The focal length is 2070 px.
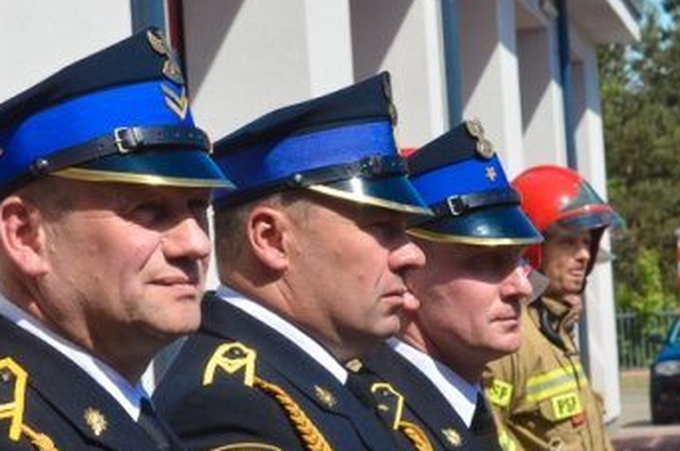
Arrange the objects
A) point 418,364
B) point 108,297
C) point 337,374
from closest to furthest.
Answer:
point 108,297 < point 337,374 < point 418,364

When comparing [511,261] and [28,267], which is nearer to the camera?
[28,267]

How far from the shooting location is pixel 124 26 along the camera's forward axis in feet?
22.9

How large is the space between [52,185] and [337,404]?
84 centimetres

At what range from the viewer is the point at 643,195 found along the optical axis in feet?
187

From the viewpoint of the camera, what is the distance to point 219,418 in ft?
13.0

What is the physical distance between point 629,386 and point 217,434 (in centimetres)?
3608

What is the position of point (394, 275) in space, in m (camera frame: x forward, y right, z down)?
(4.55, 0.12, 0.11)

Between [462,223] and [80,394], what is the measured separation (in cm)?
213

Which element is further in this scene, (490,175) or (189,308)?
(490,175)

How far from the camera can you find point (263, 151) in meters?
4.62

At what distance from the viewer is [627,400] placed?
3480cm

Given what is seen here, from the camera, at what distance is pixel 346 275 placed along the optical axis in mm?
4449

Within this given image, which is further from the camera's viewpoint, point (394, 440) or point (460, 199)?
point (460, 199)

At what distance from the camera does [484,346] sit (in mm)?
5246

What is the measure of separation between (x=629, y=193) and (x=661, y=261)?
9.56ft

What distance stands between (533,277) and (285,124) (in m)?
3.22

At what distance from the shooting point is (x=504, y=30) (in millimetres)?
16603

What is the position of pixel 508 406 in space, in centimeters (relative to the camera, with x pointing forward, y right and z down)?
(720, 58, 63)

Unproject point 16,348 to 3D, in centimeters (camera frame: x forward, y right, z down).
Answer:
(349, -55, 21)

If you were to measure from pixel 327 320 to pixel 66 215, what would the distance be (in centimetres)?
92

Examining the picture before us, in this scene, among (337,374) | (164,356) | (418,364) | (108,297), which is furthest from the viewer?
(164,356)

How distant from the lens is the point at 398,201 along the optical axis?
4.55 m
